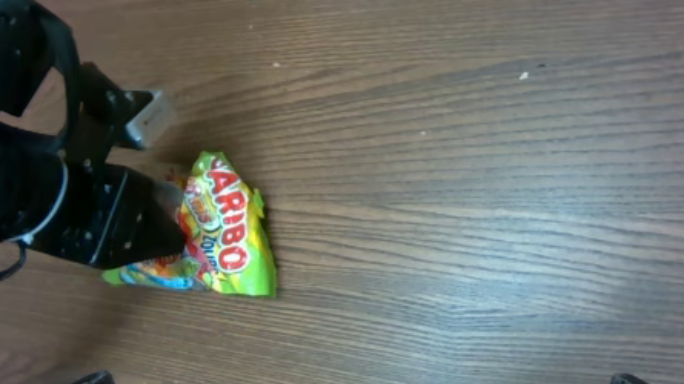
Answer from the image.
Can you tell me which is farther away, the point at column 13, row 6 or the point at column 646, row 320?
the point at column 646, row 320
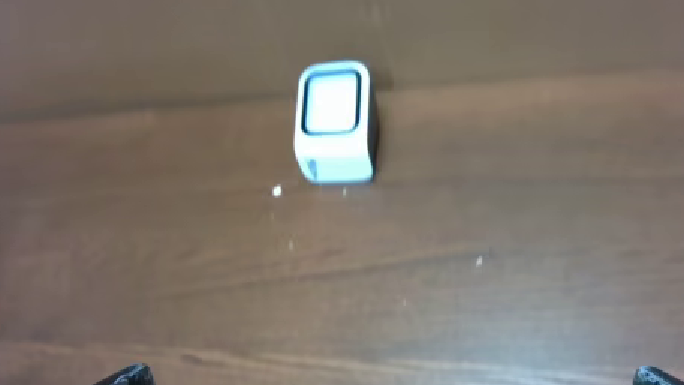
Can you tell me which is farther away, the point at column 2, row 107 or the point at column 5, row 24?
the point at column 2, row 107
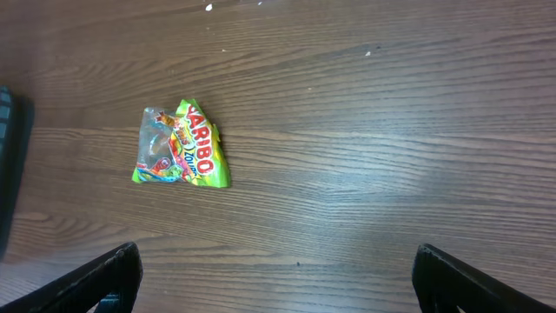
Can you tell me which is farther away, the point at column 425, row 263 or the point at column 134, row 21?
the point at column 134, row 21
